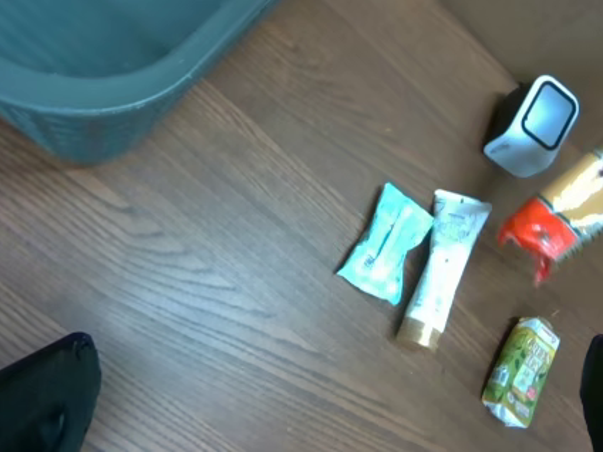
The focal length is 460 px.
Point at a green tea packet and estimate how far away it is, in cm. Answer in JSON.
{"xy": [518, 380], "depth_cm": 57.8}
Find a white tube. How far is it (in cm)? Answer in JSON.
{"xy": [461, 212], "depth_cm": 59.4}
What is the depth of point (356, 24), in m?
0.622
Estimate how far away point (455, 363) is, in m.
0.583
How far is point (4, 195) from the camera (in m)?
0.410
